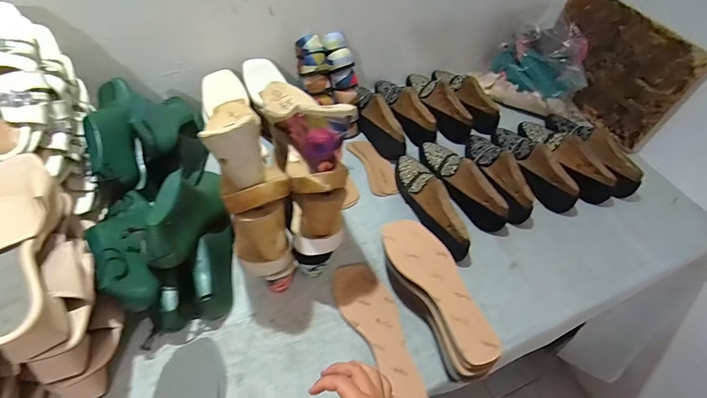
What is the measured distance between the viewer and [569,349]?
1045 mm

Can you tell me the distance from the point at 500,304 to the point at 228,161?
523 mm

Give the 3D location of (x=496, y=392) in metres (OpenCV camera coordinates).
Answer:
(0.459, 0.624, 1.238)

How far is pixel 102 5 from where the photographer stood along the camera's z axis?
63.9 centimetres

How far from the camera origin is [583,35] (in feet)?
2.976

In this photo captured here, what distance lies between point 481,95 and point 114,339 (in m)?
0.844

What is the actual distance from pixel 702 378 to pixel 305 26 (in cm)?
119.1

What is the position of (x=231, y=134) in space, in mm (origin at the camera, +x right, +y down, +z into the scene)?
(-125, -66, 395)

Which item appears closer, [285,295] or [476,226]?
[285,295]

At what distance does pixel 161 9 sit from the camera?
0.683 meters

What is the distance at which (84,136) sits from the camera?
0.608 meters

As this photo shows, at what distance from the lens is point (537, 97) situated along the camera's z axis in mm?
904

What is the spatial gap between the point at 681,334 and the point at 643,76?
57.6cm

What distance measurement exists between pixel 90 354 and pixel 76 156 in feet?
0.979

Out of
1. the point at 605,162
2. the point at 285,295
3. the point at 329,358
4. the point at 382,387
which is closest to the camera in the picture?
the point at 382,387

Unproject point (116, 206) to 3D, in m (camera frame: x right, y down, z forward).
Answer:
(-0.384, 0.013, 0.624)

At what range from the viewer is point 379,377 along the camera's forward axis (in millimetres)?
435

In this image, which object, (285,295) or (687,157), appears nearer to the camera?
(285,295)

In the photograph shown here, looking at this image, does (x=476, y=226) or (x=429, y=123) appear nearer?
(x=476, y=226)

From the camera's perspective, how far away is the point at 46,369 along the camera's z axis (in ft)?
1.435

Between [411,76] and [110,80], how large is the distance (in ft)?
2.238

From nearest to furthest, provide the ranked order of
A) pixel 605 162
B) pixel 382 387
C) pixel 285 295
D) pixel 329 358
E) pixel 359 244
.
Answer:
1. pixel 382 387
2. pixel 329 358
3. pixel 285 295
4. pixel 359 244
5. pixel 605 162

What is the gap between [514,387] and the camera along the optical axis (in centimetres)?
124.0
